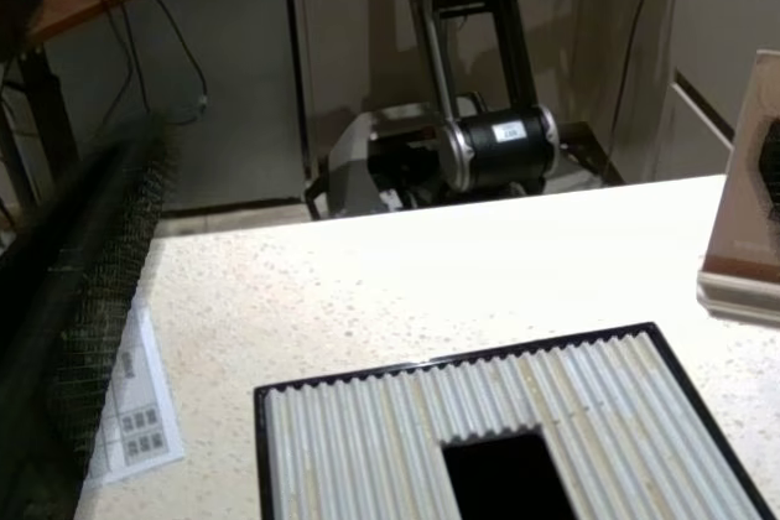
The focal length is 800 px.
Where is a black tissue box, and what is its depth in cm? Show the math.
Pixel: (524, 469)
Edge pixels: (259, 462), (737, 462)
Apparent span = 737 - 259 = 478 px
Physical span ≈ 13.2 cm
Depth = focal length · physical span / apparent span = 800 · 13.2 / 478 = 22.1 cm
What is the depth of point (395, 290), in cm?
48.2
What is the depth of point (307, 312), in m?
0.467
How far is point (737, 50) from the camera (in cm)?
130.0
